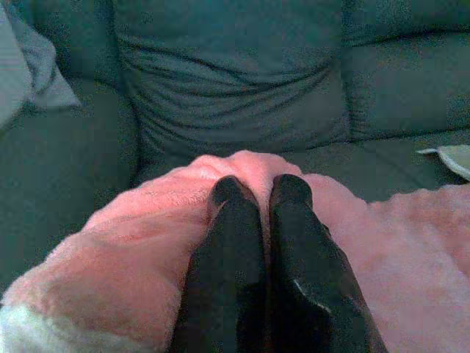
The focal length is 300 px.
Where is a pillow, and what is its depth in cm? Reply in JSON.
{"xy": [225, 77], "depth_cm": 57.4}
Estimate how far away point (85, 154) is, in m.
0.410
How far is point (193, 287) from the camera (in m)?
0.055
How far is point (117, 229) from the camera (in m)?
0.080
